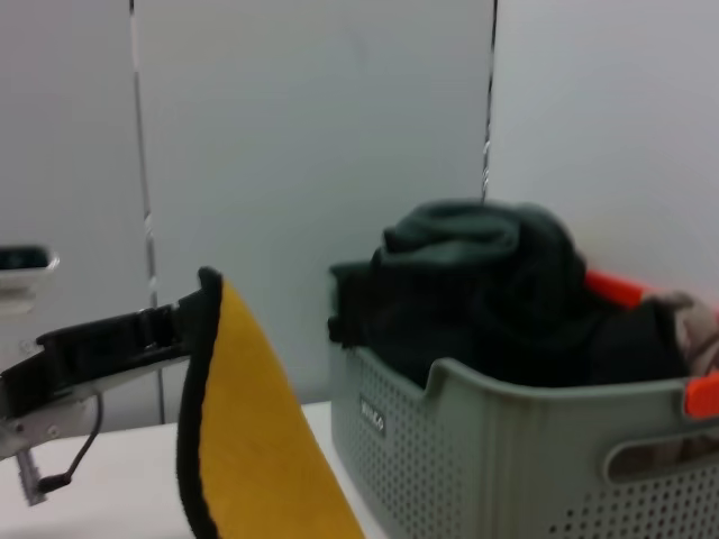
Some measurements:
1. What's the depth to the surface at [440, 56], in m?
Around 0.786m
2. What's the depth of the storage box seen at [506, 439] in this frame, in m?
Around 0.401m
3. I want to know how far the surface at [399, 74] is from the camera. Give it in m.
Around 0.780m
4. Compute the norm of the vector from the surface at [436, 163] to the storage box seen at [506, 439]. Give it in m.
Around 0.479m
